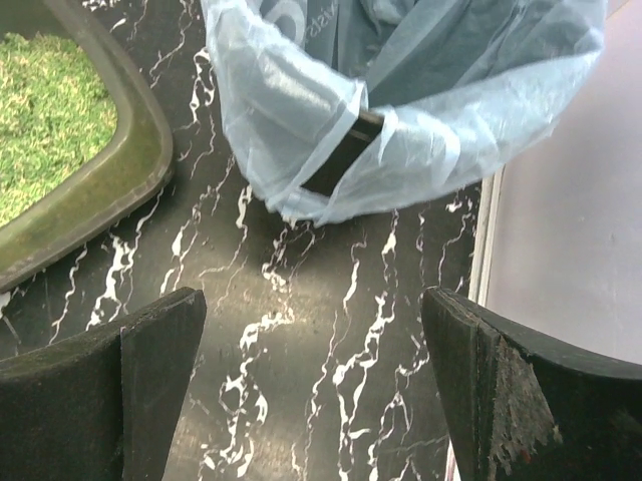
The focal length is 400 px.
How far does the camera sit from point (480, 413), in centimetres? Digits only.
7.8
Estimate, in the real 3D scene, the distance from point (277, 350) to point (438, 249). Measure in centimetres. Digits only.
22.9
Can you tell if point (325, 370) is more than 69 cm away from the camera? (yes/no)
no
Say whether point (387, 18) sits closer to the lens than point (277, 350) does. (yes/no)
yes
